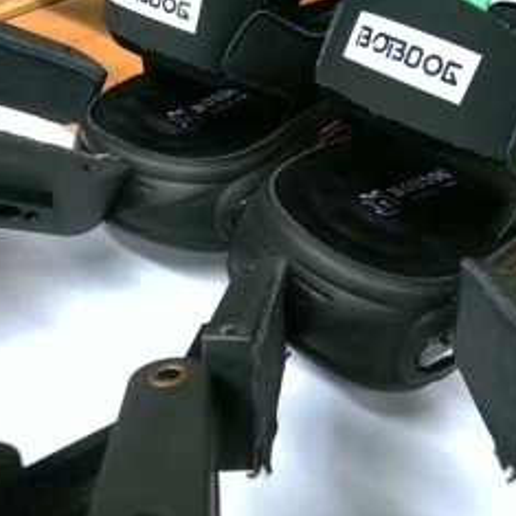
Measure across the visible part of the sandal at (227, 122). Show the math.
Actual size: about 7.6 cm
Opposite edges: (82, 122), (328, 122)
Size in pixels = 328 - 82 = 246 px
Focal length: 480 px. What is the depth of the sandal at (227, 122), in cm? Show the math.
Depth = focal length * actual size / size in pixels = 480 * 7.6 / 246 = 14.8 cm
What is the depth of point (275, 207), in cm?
9.9
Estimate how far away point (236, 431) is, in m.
0.070
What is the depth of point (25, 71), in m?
0.142
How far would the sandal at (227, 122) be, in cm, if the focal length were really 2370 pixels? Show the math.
Depth = focal length * actual size / size in pixels = 2370 * 7.6 / 246 = 73.2 cm
